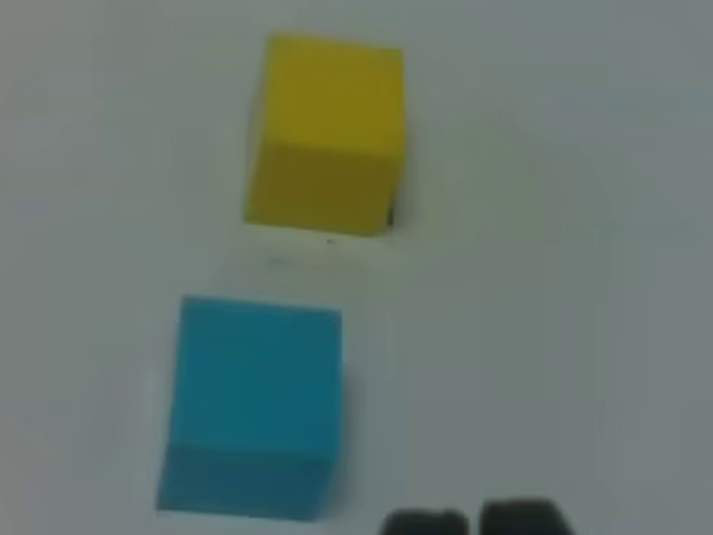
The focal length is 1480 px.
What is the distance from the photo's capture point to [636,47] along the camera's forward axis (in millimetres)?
508

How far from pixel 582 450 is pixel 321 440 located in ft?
0.300

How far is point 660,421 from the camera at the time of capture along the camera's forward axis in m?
0.423

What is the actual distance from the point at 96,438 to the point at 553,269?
5.74 inches

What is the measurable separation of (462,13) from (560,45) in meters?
0.035

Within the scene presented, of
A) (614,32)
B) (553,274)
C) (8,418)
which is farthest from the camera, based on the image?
(614,32)

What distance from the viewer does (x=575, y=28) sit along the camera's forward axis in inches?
19.98

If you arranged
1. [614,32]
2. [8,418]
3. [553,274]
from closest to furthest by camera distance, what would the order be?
[8,418] → [553,274] → [614,32]

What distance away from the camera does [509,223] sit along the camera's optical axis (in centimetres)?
45.3

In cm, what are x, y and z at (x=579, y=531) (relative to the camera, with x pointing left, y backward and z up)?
(-6.0, -39.8, -7.0)

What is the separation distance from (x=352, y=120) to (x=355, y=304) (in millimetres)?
53

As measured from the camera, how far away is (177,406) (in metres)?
0.353

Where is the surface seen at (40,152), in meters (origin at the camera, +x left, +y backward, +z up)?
(0.091, -0.433, 0.033)

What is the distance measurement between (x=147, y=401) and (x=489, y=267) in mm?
111

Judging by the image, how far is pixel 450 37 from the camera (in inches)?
19.39

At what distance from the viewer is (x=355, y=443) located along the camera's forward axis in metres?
0.400

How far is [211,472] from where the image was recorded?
36.2 centimetres

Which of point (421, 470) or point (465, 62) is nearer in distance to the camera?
point (421, 470)

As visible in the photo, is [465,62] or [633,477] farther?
[465,62]

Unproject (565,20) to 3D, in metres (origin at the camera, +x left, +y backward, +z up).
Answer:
(-0.072, -0.508, 0.085)

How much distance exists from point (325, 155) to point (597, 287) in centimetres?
9.7

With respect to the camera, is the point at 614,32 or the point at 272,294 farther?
the point at 614,32

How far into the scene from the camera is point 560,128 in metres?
0.480
